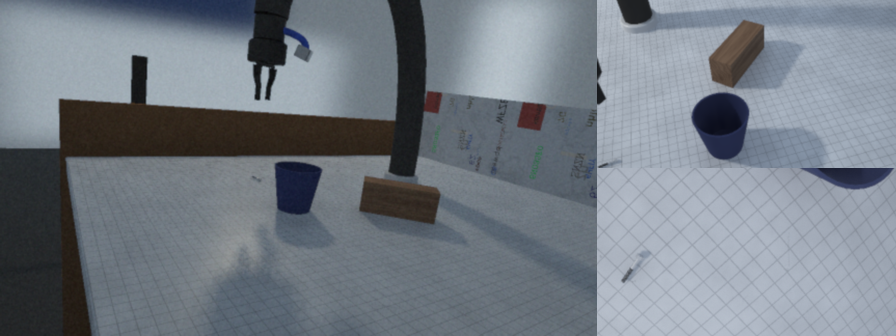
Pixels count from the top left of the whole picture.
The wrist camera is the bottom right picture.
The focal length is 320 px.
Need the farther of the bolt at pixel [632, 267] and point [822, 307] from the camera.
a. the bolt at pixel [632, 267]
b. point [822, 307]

b

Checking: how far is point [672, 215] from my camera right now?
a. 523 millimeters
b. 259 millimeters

b

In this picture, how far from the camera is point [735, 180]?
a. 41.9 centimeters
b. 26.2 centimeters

b

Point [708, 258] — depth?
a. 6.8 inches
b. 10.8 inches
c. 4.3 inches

b

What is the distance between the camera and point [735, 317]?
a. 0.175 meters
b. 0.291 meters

b

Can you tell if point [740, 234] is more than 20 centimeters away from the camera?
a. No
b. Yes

b

